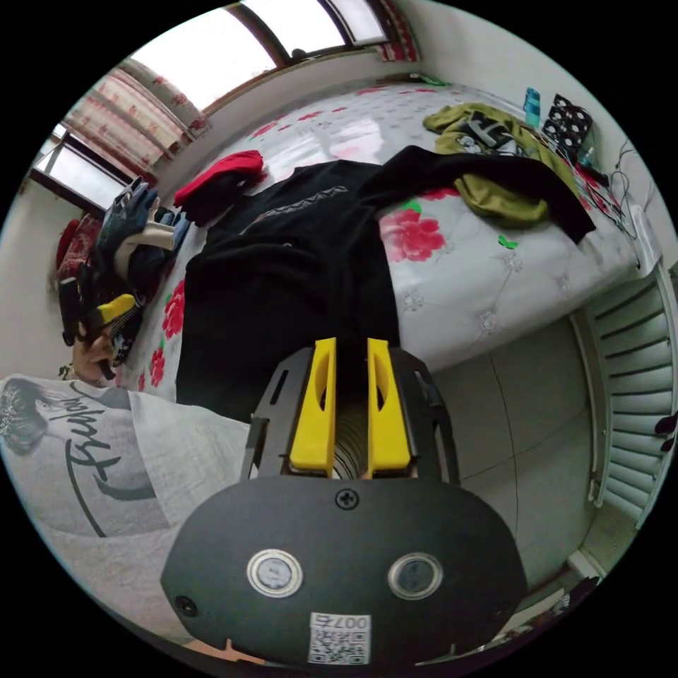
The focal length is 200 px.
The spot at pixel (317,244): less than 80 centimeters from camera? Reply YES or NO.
YES

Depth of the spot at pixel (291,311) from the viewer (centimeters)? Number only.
36.3

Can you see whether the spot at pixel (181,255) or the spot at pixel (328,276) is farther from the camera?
spot at pixel (181,255)

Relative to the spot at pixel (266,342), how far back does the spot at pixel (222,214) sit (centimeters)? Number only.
24.6

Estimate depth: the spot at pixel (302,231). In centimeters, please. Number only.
39.9

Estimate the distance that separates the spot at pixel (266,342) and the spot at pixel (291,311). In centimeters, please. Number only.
7.5

